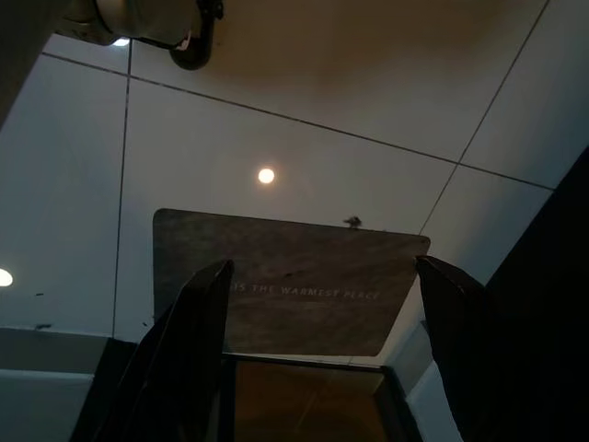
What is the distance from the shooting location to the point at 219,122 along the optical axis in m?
0.612

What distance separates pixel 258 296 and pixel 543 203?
0.632 meters

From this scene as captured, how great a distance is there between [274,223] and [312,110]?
0.753 ft

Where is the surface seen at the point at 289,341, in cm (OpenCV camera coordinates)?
(-1.5, 30.7, 88.0)

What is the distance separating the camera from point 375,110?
62.8cm

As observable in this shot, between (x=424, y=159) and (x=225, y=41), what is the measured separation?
0.400 meters

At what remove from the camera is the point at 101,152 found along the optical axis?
0.620m

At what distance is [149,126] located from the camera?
0.605 m

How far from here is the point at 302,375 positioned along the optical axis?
3.057 feet

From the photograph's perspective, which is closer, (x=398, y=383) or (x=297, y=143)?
(x=297, y=143)

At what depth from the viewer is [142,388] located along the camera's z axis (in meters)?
0.063

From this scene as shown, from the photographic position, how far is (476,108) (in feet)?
2.128

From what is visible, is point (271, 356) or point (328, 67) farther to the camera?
point (271, 356)

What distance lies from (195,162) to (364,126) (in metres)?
0.300

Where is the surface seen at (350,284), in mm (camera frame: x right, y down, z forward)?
(120, 158, 819)

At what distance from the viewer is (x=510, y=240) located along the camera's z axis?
806mm

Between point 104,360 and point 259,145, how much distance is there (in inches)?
23.41

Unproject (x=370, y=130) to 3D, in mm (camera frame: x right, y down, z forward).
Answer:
(130, -143, 645)

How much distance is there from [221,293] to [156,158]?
595 millimetres

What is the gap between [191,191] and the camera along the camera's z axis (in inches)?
26.47
